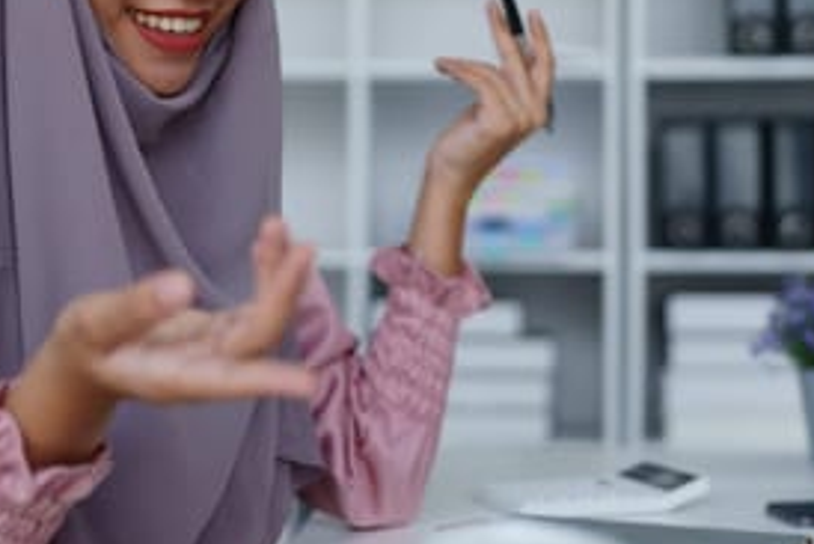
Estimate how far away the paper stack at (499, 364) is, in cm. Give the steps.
Edges: (499, 299), (499, 445)
Real size ≈ 24.4 cm
Size in pixels = 445 - 299 = 146 px
Focal length ≈ 1520 px
Distance = focal length * real size / size in pixels = 1520 * 24.4 / 146 = 254.0 cm
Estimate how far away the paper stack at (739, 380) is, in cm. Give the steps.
Edges: (734, 293), (734, 452)
Real size ≈ 26.2 cm
Size in pixels = 452 - 293 = 159 px
Distance = focal length * real size / size in pixels = 1520 * 26.2 / 159 = 250.5 cm
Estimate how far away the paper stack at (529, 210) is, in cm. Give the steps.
Edges: (469, 209), (578, 209)
Real size ≈ 18.6 cm
Size in pixels = 578 - 469 = 109 px
Distance = focal length * real size / size in pixels = 1520 * 18.6 / 109 = 259.4 cm
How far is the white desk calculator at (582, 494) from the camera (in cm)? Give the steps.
Edges: (494, 509), (706, 478)
Real size ≈ 18.0 cm
Size in pixels = sqrt((706 - 494)^2 + (509 - 478)^2) = 214 px
Distance = focal length * real size / size in pixels = 1520 * 18.0 / 214 = 127.9 cm
